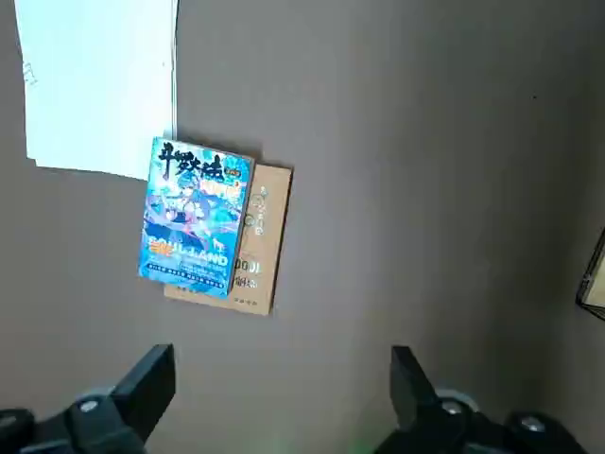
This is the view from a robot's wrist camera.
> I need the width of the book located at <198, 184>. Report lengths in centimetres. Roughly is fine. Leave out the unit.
15
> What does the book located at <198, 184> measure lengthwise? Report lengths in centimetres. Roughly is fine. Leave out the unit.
21
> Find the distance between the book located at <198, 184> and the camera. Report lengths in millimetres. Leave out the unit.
515
